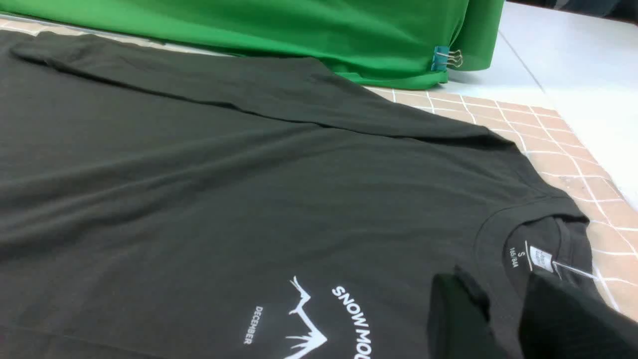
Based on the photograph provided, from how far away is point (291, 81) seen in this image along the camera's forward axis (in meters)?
0.528

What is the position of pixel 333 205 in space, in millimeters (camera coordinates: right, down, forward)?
(12, 18, 389)

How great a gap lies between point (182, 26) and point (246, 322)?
0.431m

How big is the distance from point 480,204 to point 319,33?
0.297 meters

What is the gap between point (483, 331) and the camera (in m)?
0.090

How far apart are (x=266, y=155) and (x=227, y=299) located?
16.9cm

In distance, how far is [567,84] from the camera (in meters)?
0.650

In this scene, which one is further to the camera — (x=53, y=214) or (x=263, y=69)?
(x=263, y=69)

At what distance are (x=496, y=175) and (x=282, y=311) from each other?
26.0cm

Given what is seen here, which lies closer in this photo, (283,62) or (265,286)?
(265,286)

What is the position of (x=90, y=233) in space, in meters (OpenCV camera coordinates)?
(-0.165, 0.036, 0.329)

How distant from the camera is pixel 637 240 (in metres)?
0.399

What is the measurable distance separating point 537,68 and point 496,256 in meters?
0.441

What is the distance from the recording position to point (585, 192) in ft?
1.449

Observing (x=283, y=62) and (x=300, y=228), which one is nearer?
(x=300, y=228)

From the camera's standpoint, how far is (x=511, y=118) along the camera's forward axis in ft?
1.768

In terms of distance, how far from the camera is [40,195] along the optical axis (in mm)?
350

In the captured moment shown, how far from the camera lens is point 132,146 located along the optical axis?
40.9cm

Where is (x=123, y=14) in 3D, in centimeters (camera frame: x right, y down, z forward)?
(-24.6, -21.3, 57.1)

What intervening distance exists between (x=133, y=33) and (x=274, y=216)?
37.3 cm

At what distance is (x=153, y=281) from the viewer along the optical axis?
0.985 feet
